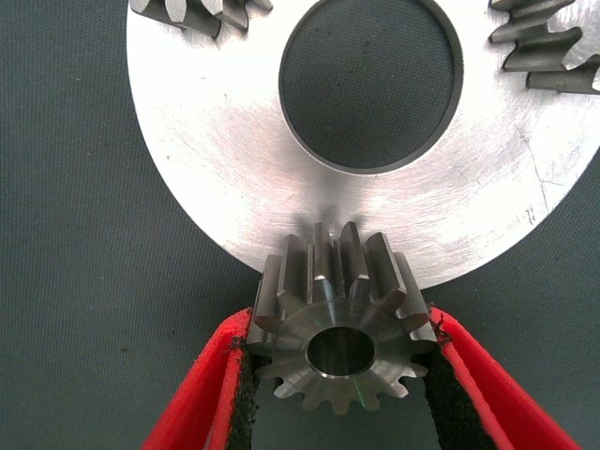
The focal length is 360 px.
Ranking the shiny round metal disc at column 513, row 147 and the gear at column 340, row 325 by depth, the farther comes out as the shiny round metal disc.
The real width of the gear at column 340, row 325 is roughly 39 mm.
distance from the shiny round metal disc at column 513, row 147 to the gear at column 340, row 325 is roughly 79 mm
